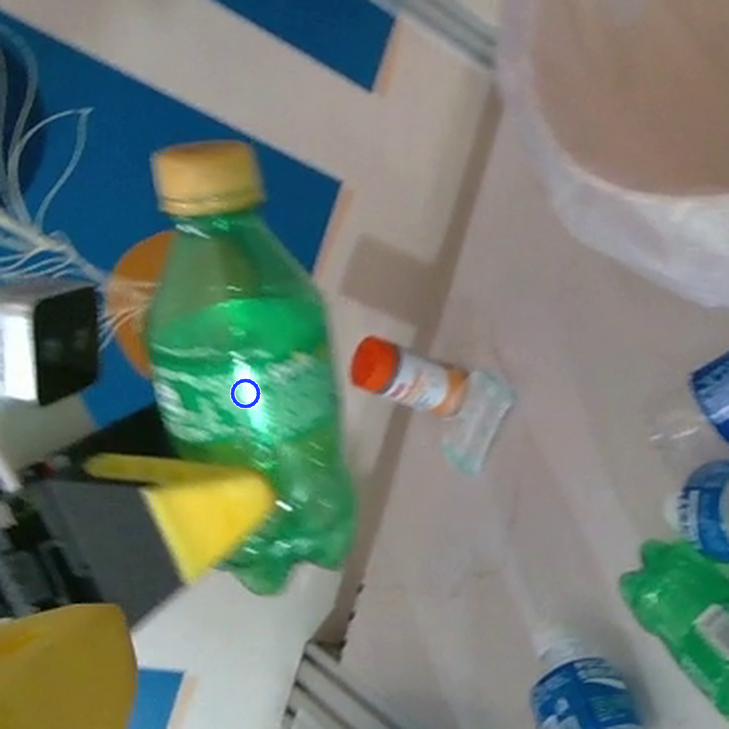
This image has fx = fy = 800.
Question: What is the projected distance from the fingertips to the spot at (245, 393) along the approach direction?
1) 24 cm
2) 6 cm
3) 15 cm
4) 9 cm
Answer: 3

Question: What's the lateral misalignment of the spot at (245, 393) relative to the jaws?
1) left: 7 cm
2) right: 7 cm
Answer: 1

